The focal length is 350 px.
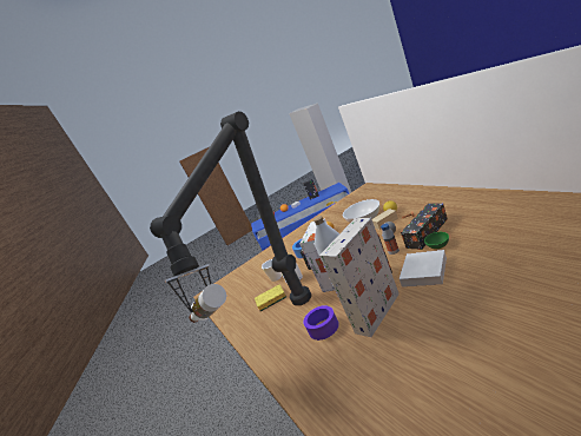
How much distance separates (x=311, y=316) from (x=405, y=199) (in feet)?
2.818

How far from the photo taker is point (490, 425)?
637 mm

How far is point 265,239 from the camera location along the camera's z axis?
290.8 cm

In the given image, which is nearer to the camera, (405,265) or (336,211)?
(405,265)

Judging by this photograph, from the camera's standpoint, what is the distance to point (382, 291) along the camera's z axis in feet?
3.361

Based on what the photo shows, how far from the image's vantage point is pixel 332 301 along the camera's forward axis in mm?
1210

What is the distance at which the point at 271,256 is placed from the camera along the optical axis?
1.761m

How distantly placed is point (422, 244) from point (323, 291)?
15.82 inches

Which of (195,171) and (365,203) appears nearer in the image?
(195,171)

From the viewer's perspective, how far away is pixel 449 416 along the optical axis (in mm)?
688

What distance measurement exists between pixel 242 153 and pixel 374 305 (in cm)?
62.1

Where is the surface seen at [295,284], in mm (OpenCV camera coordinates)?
(19, 240, 1252)

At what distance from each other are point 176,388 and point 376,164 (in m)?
2.071

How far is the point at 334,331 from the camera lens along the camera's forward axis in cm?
106.0

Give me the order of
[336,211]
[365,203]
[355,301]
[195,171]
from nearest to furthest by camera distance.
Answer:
[355,301], [195,171], [365,203], [336,211]

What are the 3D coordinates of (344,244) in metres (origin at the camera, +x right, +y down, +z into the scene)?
(0.145, 0.071, 0.920)

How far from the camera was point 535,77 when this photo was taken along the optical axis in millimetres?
1096
